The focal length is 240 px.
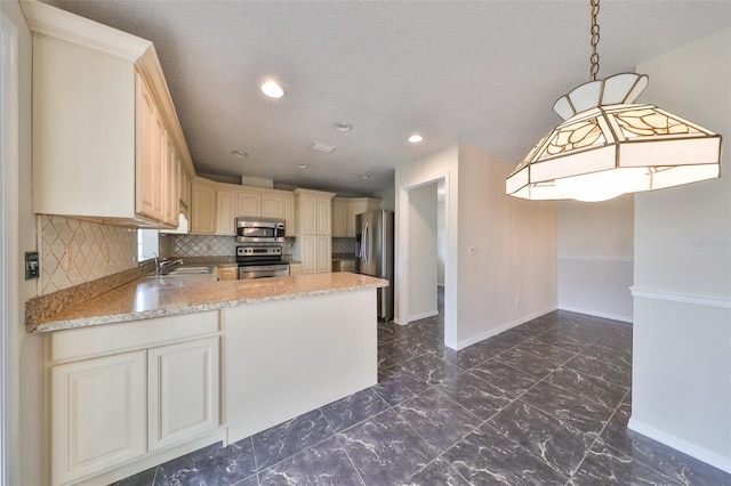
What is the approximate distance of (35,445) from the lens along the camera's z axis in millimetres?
1030

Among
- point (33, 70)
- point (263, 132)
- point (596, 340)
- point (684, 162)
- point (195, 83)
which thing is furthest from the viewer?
point (596, 340)

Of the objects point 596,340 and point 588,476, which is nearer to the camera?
point 588,476

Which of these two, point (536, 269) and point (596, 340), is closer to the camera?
point (596, 340)

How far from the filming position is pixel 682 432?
143 cm

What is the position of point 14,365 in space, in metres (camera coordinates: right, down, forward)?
(-1.33, 0.46, 0.91)

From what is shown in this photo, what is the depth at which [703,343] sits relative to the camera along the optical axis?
1.36m

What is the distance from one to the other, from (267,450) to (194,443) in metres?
0.43

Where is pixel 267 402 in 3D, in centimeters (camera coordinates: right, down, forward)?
(-66, 107, 161)

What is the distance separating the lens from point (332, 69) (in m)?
1.57

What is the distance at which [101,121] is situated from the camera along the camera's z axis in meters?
1.16

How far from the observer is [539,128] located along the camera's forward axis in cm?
236

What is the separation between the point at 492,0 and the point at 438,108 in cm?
91

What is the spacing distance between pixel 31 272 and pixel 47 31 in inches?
41.3

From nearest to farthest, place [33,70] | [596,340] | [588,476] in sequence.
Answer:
[33,70] < [588,476] < [596,340]

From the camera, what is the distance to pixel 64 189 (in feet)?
3.64

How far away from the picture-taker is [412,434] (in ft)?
5.11

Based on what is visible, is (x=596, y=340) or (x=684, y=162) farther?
(x=596, y=340)

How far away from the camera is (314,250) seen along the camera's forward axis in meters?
4.48

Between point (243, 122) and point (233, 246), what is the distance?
100 inches

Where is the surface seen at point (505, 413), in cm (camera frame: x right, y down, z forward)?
(101, 124, 174)

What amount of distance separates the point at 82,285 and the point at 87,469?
93 centimetres

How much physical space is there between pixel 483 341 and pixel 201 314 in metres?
2.99
